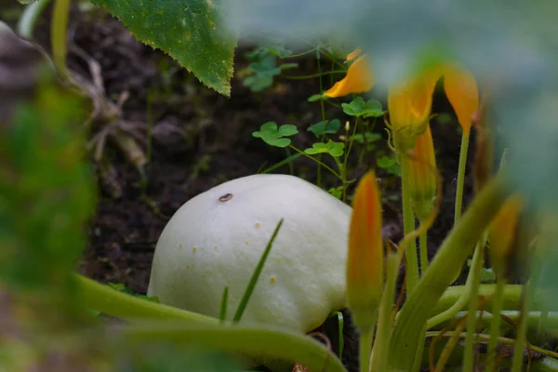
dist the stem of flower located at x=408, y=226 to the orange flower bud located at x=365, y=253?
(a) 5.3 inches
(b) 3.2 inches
a
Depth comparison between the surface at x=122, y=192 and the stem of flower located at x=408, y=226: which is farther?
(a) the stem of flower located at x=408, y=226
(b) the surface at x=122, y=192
b
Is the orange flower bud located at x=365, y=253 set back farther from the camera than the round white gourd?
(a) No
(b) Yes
a
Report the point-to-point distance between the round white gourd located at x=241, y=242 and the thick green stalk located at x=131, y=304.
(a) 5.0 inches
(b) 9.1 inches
b
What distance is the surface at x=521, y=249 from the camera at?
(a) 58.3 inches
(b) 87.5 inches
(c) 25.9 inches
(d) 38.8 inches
c
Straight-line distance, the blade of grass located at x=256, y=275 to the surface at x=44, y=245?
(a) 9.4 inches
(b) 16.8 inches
a
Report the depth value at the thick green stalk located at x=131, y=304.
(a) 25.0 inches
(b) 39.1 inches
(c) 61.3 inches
a
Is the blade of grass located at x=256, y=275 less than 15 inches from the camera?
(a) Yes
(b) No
b
